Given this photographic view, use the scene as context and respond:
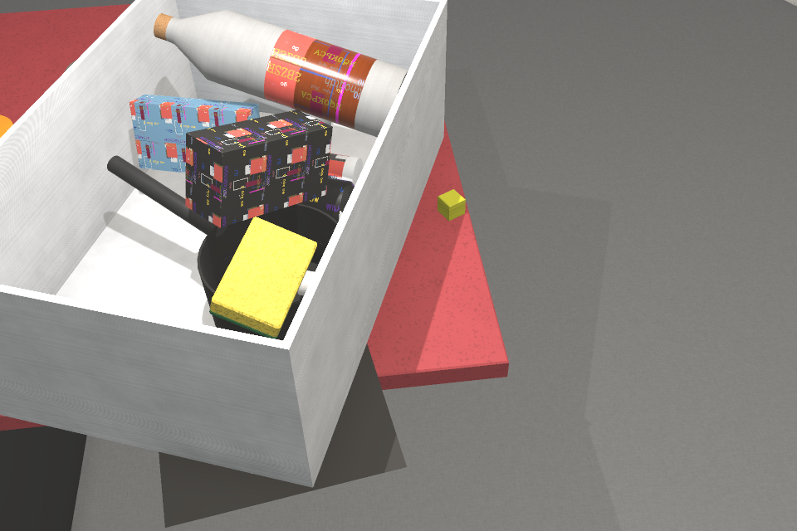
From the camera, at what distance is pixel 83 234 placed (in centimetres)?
106.9

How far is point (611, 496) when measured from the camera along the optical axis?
1726 millimetres

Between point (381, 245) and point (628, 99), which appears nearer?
point (381, 245)

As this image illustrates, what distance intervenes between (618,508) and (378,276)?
3.272ft

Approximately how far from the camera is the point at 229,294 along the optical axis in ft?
2.76

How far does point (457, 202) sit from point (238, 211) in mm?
309

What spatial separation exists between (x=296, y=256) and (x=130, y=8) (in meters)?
0.45

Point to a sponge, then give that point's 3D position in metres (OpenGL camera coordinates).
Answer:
(263, 278), at (-0.138, -0.013, -0.860)

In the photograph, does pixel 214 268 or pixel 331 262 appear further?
pixel 214 268

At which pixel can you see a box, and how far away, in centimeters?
(256,166), 92.3 centimeters

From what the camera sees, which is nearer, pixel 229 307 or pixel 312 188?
pixel 229 307

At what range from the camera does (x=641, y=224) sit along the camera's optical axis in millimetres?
2300

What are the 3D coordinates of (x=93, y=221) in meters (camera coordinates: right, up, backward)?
(-0.394, 0.057, -1.086)

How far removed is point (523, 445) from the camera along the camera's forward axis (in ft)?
5.95

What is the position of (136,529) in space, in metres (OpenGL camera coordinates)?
(-0.528, -0.533, -1.693)

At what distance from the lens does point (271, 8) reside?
116.2 centimetres

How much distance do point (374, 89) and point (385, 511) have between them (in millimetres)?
1022

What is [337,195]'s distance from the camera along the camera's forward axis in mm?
1061

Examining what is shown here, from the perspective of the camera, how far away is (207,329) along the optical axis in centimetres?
70.4
